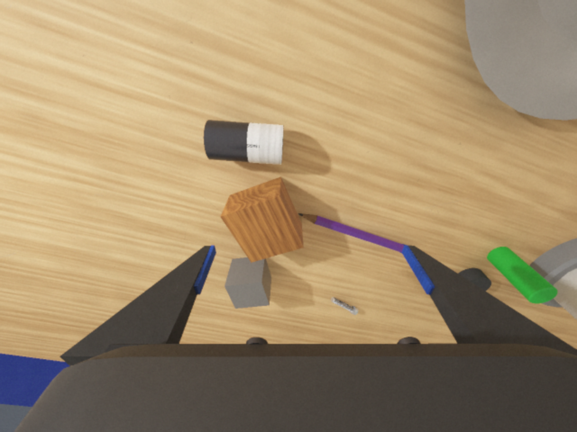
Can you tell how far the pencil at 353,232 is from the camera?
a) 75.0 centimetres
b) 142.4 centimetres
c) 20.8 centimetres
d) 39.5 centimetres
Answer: c
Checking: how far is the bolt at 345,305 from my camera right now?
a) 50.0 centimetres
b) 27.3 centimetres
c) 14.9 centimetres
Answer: b
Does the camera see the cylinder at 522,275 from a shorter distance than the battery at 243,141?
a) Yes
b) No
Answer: b
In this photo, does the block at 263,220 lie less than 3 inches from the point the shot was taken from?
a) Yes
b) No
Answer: b
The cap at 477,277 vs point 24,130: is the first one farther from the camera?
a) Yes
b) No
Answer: a
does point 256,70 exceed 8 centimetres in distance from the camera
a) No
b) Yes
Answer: b
